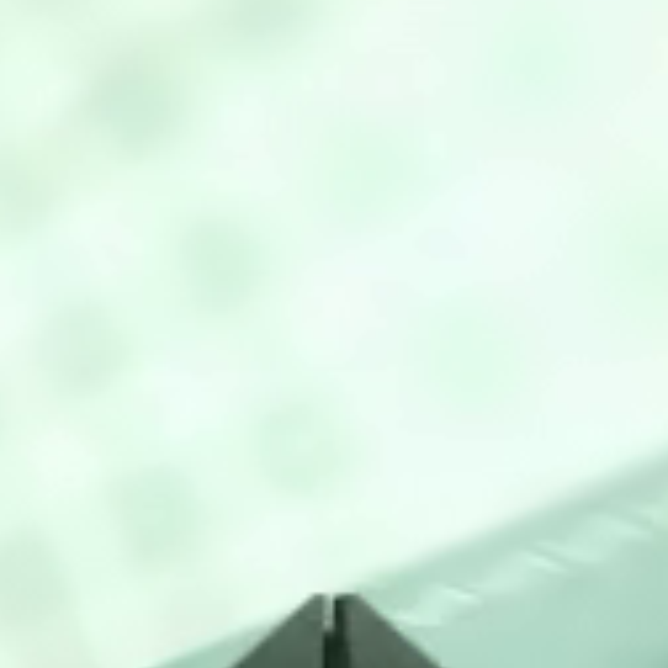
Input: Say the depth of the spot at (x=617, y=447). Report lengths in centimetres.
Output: I'd estimate 45 cm.
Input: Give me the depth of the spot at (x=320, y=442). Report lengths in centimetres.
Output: It's 50 cm away.
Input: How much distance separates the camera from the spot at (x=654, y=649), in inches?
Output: It's about 17 in away.
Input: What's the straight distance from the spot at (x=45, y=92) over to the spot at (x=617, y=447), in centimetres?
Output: Around 30 cm.
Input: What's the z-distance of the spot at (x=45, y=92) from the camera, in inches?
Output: Around 22 in.
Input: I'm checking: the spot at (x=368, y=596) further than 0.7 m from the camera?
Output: no
